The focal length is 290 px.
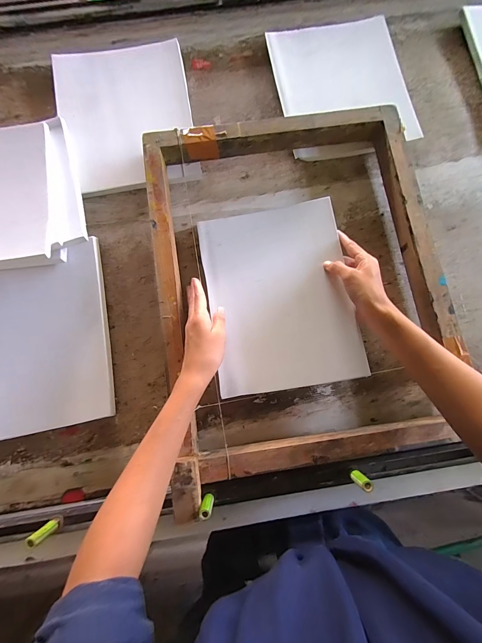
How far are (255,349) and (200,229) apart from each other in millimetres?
207

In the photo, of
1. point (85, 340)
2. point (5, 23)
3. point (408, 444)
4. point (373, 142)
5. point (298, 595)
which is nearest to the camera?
point (298, 595)

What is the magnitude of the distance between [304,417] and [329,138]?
44.2 centimetres

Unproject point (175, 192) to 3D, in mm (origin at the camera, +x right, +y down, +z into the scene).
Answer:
(-107, -211, 471)

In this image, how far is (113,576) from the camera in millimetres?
245

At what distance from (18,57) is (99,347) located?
1.898 ft

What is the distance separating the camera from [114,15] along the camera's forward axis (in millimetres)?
550

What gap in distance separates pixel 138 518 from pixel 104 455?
16.5cm

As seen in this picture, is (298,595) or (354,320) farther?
(354,320)

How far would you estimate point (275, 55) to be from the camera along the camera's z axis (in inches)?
20.34

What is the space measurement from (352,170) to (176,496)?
1.820 ft

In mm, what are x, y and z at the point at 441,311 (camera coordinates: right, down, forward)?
(275, -14, 395)

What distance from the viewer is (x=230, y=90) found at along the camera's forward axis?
20.70 inches

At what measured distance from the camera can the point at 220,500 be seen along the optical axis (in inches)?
14.33

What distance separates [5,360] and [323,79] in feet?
2.293

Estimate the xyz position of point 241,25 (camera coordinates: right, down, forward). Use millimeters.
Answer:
(1, -566, 552)

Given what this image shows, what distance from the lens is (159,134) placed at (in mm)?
445

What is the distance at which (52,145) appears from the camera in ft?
1.450

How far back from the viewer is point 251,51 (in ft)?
1.766

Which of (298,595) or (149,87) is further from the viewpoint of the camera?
(149,87)

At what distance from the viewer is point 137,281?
45.4 cm

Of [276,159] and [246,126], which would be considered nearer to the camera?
[246,126]

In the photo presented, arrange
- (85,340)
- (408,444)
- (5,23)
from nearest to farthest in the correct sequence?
(408,444), (85,340), (5,23)
